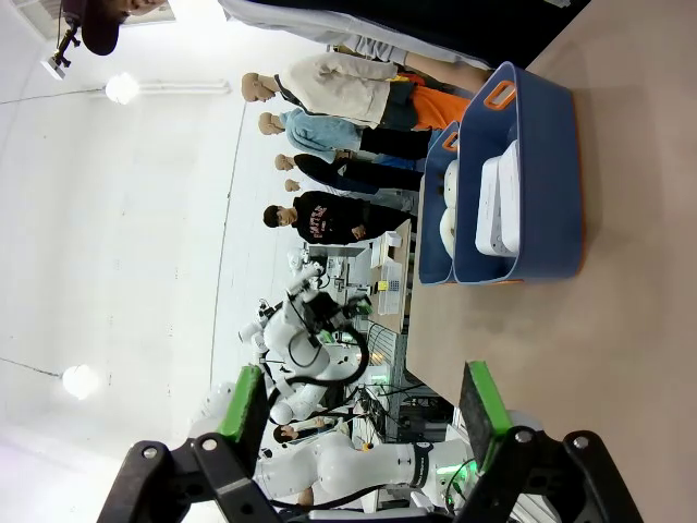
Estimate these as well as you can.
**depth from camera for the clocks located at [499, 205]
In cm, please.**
I'd say 48 centimetres.

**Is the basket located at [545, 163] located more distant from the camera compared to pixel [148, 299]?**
no

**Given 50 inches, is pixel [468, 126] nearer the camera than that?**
yes

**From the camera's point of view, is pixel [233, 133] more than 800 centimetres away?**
no

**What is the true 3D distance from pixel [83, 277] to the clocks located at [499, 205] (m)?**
Approximately 4.81 metres.

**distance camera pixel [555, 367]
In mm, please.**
Around 431 millimetres.

